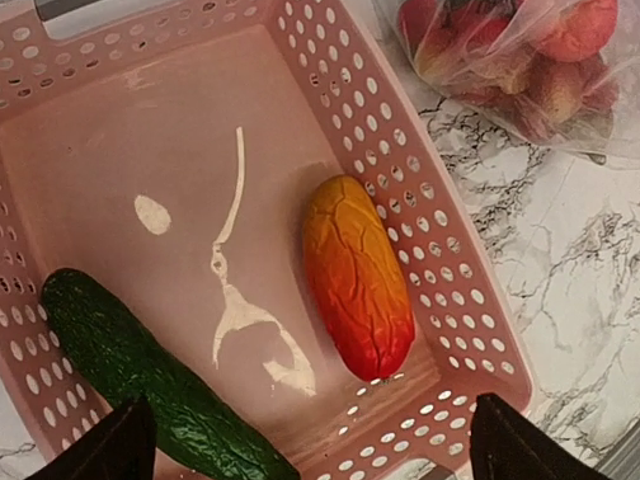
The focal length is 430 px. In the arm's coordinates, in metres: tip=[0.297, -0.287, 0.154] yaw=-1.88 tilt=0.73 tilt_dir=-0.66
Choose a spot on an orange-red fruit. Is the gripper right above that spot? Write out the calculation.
Orange-red fruit: pixel (352, 267)
Spot straight below the gripper: (237, 356)
Offset right in the image ≈ 0.052 m
Offset up in the image ≈ 0.047 m
Image right, in the arm's axes = (cos(yaw), sin(yaw)) = (cos(-1.88), sin(-1.88)) = (-0.304, -0.953)
Image up, in the arm's axes = (-sin(yaw), cos(yaw)) = (0.953, -0.304)
Move = offset right × image right + offset up × image up = 0.052 × (-0.304, -0.953) + 0.047 × (0.953, -0.304) = (0.029, -0.064) m
Goal = tip + move = (0.297, -0.287) + (0.029, -0.064) = (0.326, -0.351) m
Length of the move = √(0.029² + (-0.064)²) = 0.070 m
Lined up (within 0.02 m)? 0.070 ≥ 0.02, so no
